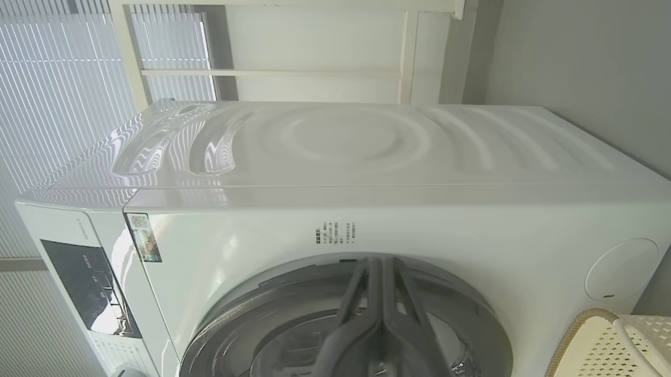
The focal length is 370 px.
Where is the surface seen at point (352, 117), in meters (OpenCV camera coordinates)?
(0.031, -0.134, 0.731)

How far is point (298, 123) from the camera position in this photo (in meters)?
0.694

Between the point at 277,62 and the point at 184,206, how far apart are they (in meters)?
1.080

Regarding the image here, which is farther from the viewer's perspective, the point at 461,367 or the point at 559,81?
the point at 559,81

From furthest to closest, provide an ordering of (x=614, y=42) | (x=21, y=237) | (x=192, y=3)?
(x=21, y=237)
(x=192, y=3)
(x=614, y=42)

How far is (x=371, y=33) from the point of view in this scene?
1367 millimetres

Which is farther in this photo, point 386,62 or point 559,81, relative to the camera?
point 386,62

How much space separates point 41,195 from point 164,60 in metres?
1.068

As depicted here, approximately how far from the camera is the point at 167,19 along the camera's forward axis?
1361 mm

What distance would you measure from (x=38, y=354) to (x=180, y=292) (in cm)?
226.1

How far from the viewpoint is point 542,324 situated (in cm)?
52.4

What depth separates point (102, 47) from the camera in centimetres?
144.1

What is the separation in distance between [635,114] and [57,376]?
2.884m

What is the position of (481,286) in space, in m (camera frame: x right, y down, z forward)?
(0.200, 0.134, 0.485)

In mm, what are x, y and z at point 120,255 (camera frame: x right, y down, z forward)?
(-271, 86, 485)

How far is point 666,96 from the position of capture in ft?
1.712

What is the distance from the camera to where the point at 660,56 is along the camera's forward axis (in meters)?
0.540

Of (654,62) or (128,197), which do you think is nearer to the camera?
(128,197)

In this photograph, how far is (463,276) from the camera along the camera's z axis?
47.5cm

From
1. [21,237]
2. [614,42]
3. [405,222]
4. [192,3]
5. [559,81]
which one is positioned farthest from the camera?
[21,237]

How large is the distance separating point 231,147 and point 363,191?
0.242m

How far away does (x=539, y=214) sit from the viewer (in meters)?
0.435

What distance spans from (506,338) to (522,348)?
0.356ft
